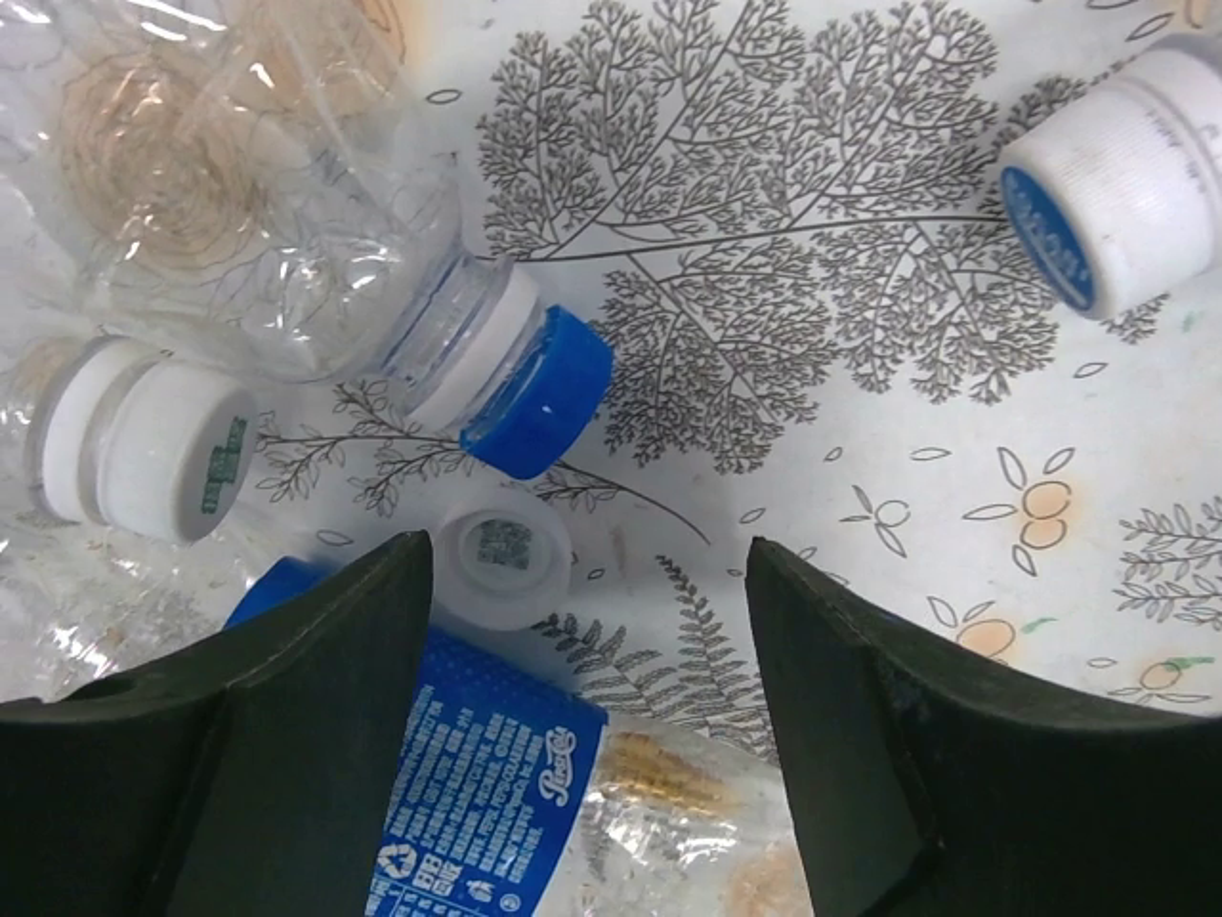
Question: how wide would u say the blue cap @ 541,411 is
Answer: 14 millimetres

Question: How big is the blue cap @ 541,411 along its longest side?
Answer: 28 millimetres

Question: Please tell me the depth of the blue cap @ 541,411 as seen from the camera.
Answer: 120 millimetres

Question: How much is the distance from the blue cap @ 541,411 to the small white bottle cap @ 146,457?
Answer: 62 millimetres

